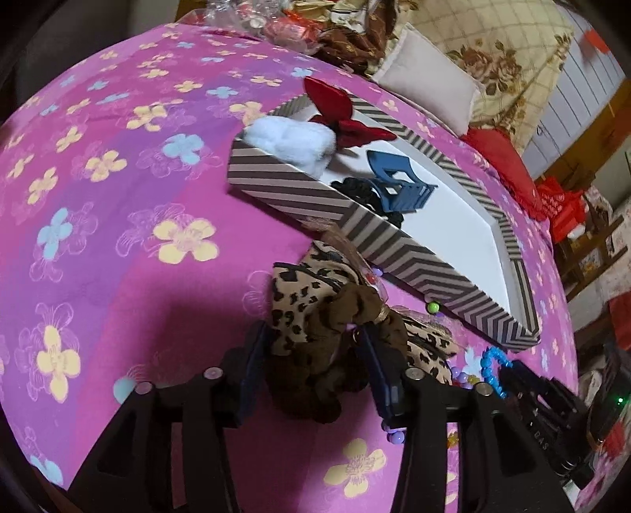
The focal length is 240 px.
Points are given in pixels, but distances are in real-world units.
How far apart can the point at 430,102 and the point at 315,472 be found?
0.937m

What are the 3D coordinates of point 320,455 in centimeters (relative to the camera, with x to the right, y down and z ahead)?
(0.3, 10.4, 10.3)

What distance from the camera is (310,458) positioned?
100 mm

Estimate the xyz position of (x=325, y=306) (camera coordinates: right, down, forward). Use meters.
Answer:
(0.004, 0.019, 0.112)

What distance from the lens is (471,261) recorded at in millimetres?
238

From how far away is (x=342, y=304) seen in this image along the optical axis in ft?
0.361

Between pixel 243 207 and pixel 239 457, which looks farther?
pixel 243 207

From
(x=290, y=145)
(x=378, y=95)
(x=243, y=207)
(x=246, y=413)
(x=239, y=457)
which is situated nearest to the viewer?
(x=246, y=413)

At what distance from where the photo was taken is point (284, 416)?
108 mm

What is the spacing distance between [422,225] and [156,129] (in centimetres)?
27.5

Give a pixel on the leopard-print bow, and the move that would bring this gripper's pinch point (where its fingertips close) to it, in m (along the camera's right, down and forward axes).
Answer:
[316,312], offset (0.000, -0.013, -0.021)

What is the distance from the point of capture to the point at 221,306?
0.124 meters

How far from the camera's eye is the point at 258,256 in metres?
0.147

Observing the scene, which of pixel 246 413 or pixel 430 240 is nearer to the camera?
pixel 246 413

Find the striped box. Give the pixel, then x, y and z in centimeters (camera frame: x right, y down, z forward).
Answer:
(300, 205), at (-0.9, -3.6, 14.2)

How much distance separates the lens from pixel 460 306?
0.163m

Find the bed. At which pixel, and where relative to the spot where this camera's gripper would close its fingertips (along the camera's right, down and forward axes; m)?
(118, 197), offset (-0.138, -0.082, -0.007)

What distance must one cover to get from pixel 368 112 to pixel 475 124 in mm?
850

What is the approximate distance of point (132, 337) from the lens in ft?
0.313

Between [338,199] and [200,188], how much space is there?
0.099m
